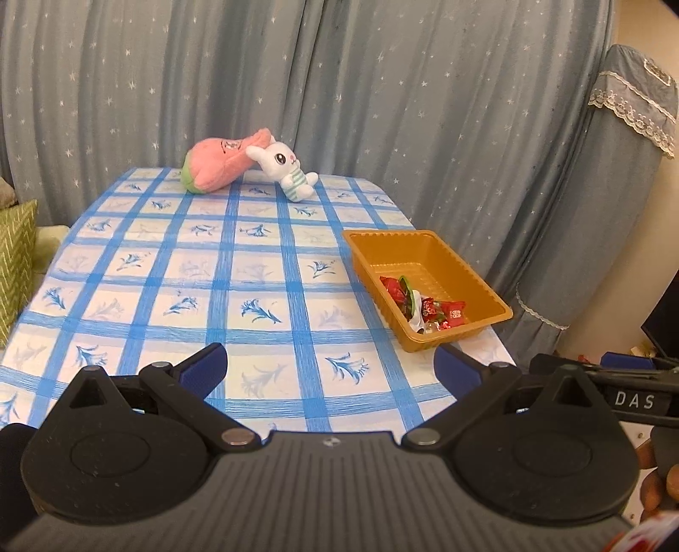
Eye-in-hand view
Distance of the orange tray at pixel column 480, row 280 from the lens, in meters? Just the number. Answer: 0.517
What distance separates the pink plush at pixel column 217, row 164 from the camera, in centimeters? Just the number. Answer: 67.6
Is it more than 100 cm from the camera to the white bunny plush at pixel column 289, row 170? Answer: No
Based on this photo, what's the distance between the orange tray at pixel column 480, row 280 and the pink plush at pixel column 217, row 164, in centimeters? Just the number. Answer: 61.0
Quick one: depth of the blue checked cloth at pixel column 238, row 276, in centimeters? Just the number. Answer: 51.3
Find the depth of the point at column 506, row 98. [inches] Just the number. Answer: 38.1
